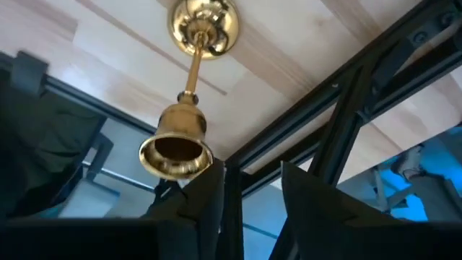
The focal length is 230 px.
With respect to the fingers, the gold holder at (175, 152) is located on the left.
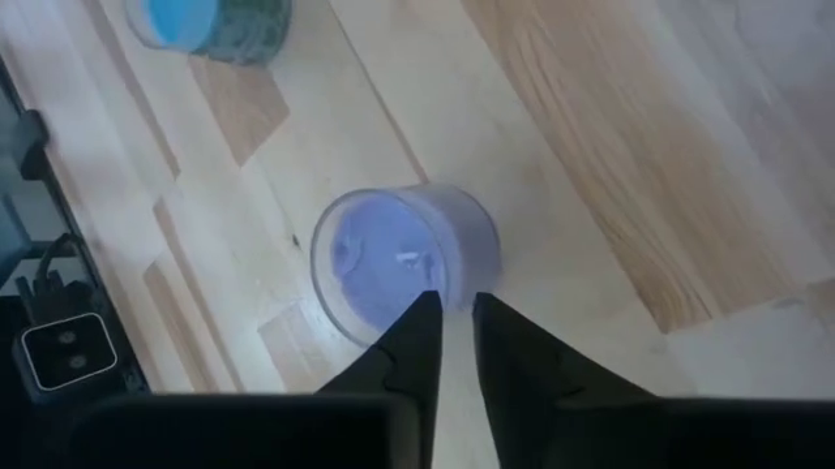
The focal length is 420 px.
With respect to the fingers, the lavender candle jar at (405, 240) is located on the left.
